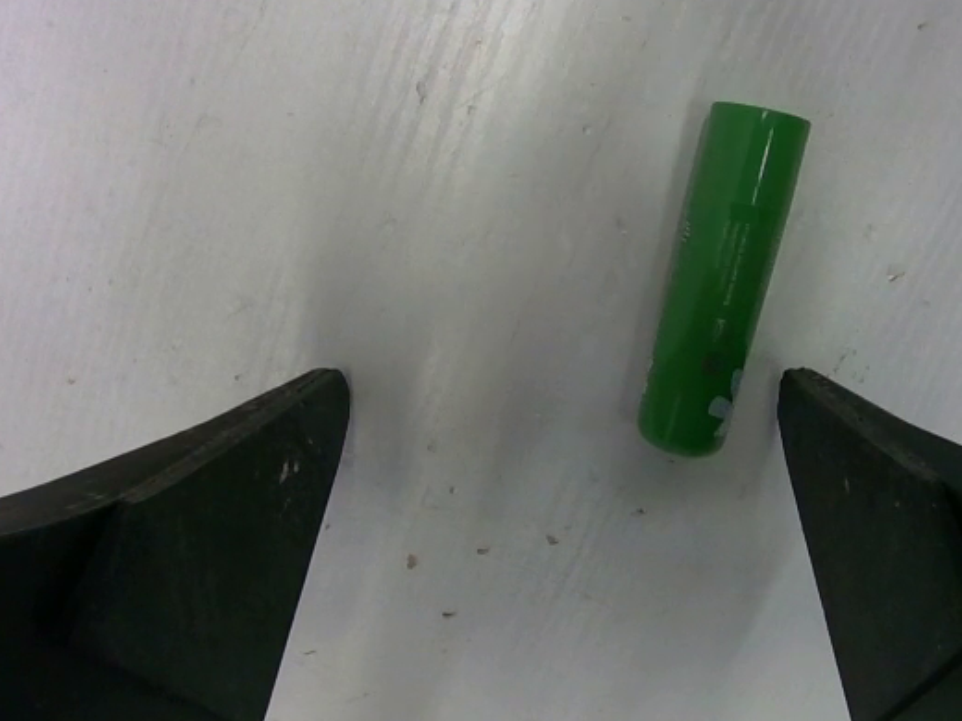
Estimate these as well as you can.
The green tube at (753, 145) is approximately 1.8 cm in width.
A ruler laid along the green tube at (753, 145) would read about 6.6 cm.
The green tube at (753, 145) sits 12.8 cm from the camera.
